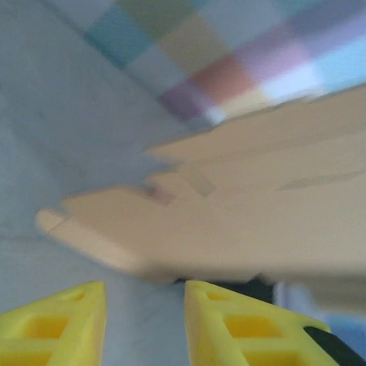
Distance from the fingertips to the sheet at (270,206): 16.8 cm.
